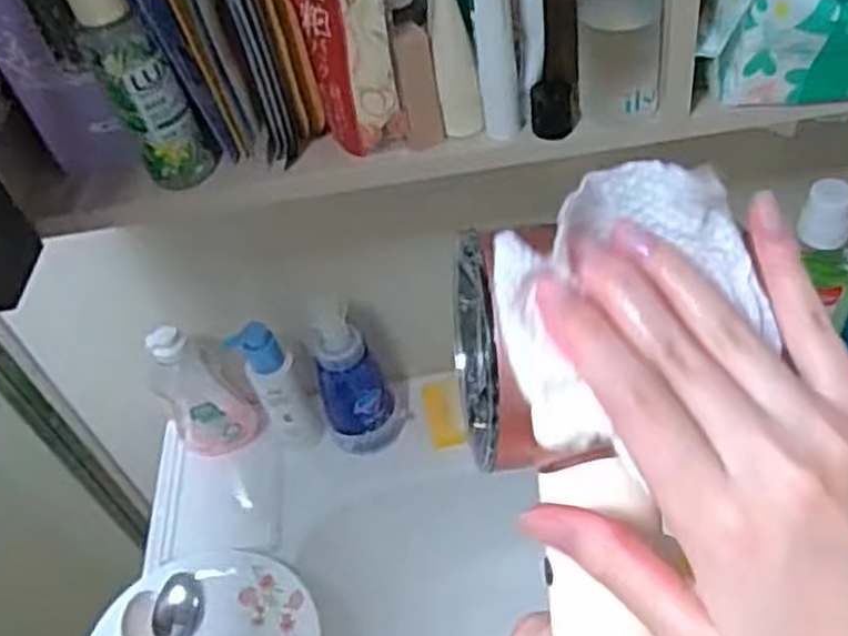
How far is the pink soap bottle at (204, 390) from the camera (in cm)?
76.5
